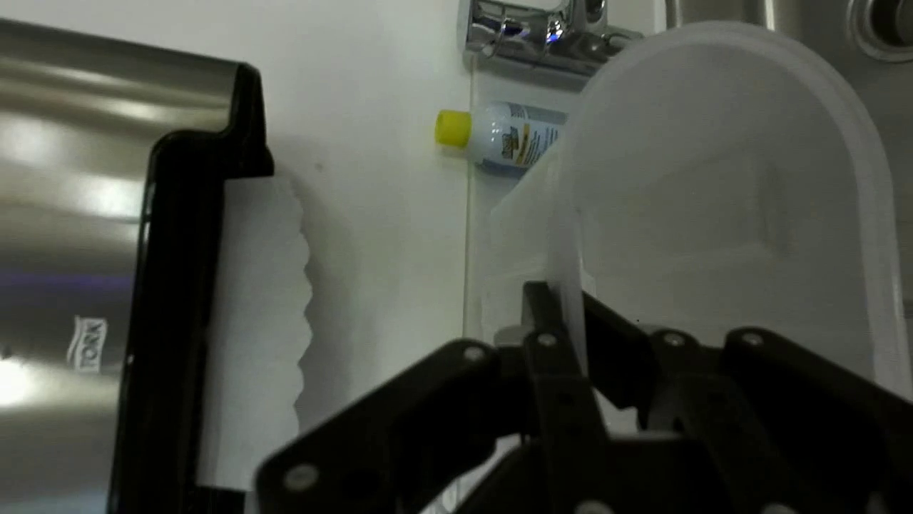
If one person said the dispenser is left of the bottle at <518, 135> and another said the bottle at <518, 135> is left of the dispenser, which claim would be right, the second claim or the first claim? the first claim
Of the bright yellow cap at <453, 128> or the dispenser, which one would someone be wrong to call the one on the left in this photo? the bright yellow cap
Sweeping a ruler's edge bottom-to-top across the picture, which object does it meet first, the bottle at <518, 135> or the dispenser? the dispenser
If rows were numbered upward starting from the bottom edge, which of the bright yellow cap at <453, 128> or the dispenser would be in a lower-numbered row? the dispenser
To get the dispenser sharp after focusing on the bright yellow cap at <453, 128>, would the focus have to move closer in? yes
